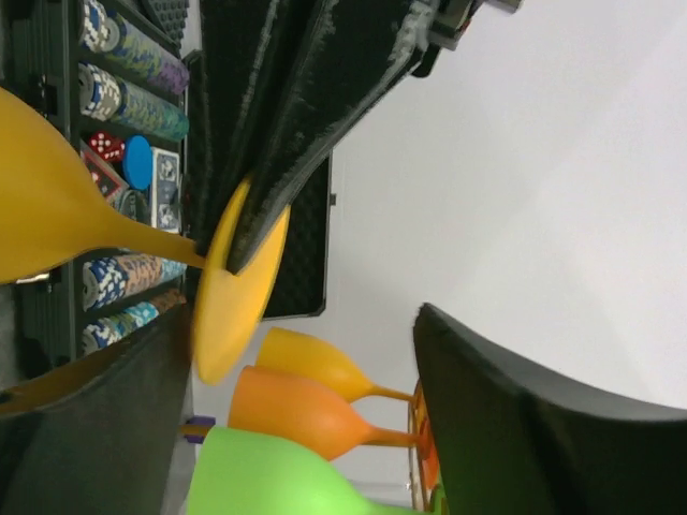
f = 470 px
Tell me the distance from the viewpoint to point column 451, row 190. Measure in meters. 0.693 meters
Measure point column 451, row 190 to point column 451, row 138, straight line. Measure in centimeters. 7.3 centimeters
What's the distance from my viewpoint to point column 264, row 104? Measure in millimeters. 112 millimeters
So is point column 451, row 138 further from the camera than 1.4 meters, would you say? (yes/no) No
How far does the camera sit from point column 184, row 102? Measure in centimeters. 50.7 centimeters
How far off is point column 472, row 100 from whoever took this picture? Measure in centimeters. 66.2 centimeters
